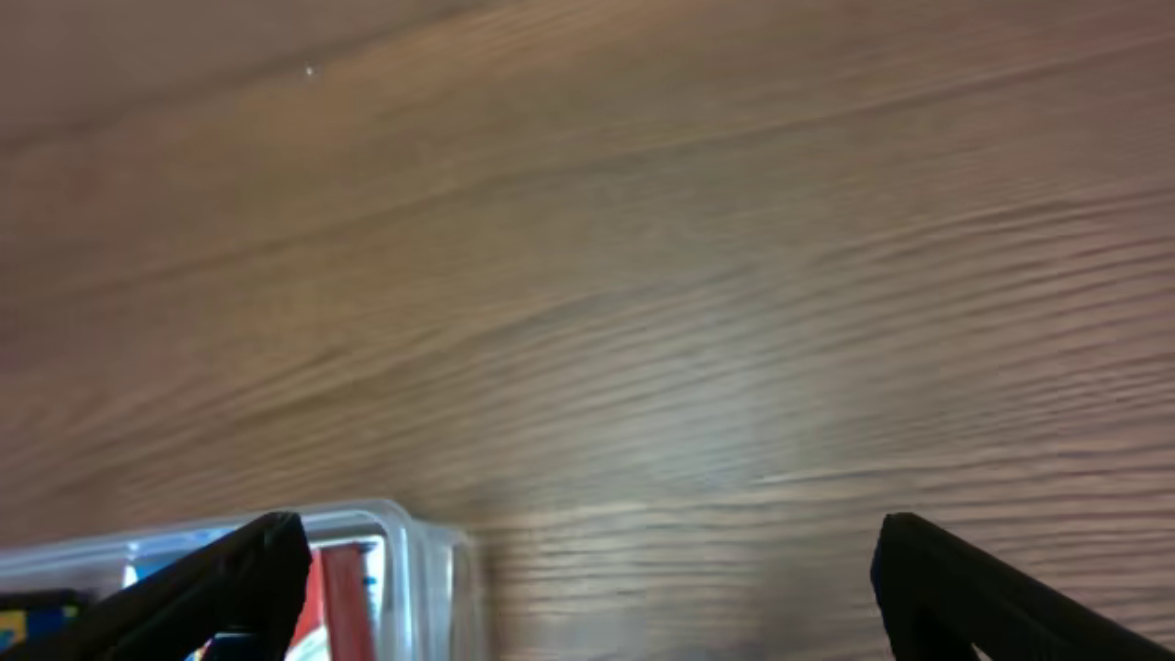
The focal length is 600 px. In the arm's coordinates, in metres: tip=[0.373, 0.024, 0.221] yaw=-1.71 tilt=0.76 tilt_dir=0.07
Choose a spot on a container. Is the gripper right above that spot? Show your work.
Container: pixel (423, 559)
Spot straight below the gripper: (666, 527)
Gap right in the image ≈ -0.096 m
Gap up in the image ≈ -0.012 m
Image right, in the arm's axes = (cos(yaw), sin(yaw)) = (cos(-1.71), sin(-1.71)) = (-0.139, -0.990)
Image up, in the arm's axes = (-sin(yaw), cos(yaw)) = (0.990, -0.139)
Move = gap right × image right + gap up × image up = -0.096 × (-0.139, -0.990) + (-0.012) × (0.990, -0.139) = (0.001, 0.097) m
Target = tip + move = (0.373, 0.024) + (0.001, 0.097) = (0.374, 0.121) m
Length of the move = √(0.001² + 0.097²) = 0.097 m
Lined up (within 0.02 m)? 0.097 ≥ 0.02, so no
